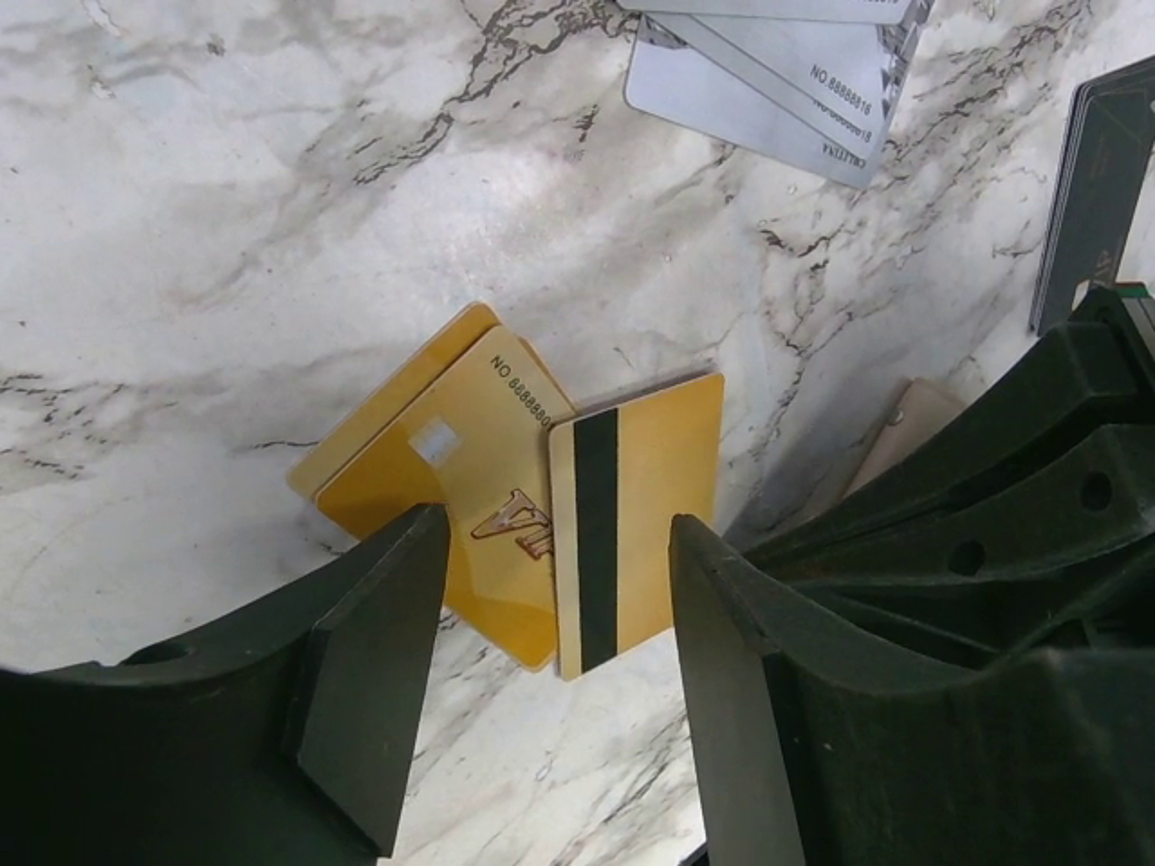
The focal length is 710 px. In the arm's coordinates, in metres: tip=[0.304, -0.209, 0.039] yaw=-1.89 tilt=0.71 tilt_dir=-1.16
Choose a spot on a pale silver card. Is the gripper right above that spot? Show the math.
Pale silver card: pixel (675, 85)
Where the gripper would land: (504, 489)
Gap right in the picture ≈ 0.044 m
Gap up in the picture ≈ 0.086 m
Picture right, in the arm's axes = (cos(yaw), sin(yaw)) = (cos(-1.89), sin(-1.89)) = (-0.314, -0.949)
Picture up, in the arm's axes = (-sin(yaw), cos(yaw)) = (0.949, -0.314)
Move = gap right · picture right + gap up · picture up = 0.044 · (-0.314, -0.949) + 0.086 · (0.949, -0.314) = (0.068, -0.069) m
New position = tip + move = (0.304, -0.209) + (0.068, -0.069) = (0.372, -0.278) m
Length of the move = √(0.068² + (-0.069)²) = 0.097 m
Lined up (within 0.02 m)? 0.097 ≥ 0.02, so no
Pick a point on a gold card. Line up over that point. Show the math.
Gold card: pixel (632, 464)
Where the gripper would land: (504, 489)
Gap right in the picture ≈ 0.036 m
Gap up in the picture ≈ -0.003 m
Picture right, in the arm's axes = (cos(yaw), sin(yaw)) = (cos(-1.89), sin(-1.89)) = (-0.314, -0.949)
Picture up, in the arm's axes = (-sin(yaw), cos(yaw)) = (0.949, -0.314)
Move = gap right · picture right + gap up · picture up = 0.036 · (-0.314, -0.949) + (-0.003) · (0.949, -0.314) = (-0.014, -0.033) m
New position = tip + move = (0.304, -0.209) + (-0.014, -0.033) = (0.290, -0.242) m
Length of the move = √((-0.014)² + (-0.033)²) = 0.036 m
Lined up before moving (within 0.02 m)? 0.036 ≥ 0.02, so no
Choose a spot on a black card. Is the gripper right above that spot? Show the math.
Black card: pixel (1108, 145)
Where the gripper would land: (504, 489)
Gap right in the picture ≈ 0.238 m
Gap up in the picture ≈ 0.070 m
Picture right, in the arm's axes = (cos(yaw), sin(yaw)) = (cos(-1.89), sin(-1.89)) = (-0.314, -0.949)
Picture up, in the arm's axes = (-sin(yaw), cos(yaw)) = (0.949, -0.314)
Move = gap right · picture right + gap up · picture up = 0.238 · (-0.314, -0.949) + 0.070 · (0.949, -0.314) = (-0.008, -0.248) m
New position = tip + move = (0.304, -0.209) + (-0.008, -0.248) = (0.296, -0.457) m
Length of the move = √((-0.008)² + (-0.248)²) = 0.248 m
Lined up (within 0.02 m)? 0.248 ≥ 0.02, so no
